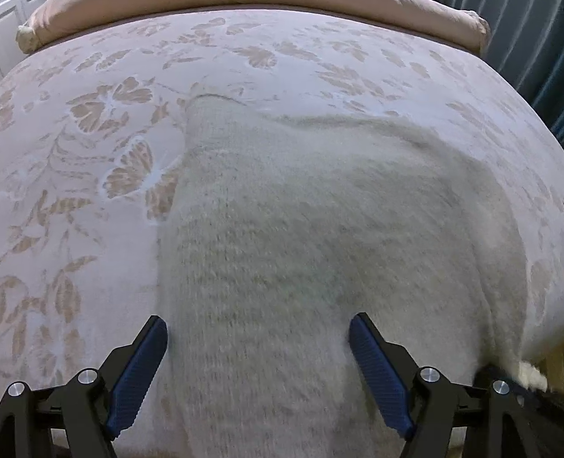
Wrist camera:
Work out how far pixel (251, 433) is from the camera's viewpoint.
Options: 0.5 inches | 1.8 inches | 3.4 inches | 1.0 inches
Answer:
3.4 inches
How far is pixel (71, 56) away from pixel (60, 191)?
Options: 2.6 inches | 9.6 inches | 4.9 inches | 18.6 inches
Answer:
18.6 inches
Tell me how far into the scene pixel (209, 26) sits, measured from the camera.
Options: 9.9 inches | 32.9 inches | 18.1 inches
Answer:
18.1 inches
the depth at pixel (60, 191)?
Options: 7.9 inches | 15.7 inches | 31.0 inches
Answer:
7.9 inches
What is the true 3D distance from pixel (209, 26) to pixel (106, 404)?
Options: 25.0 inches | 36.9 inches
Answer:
25.0 inches
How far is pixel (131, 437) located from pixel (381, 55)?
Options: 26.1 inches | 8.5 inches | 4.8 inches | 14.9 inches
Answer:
26.1 inches
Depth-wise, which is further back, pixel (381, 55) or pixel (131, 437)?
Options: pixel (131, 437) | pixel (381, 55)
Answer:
pixel (381, 55)
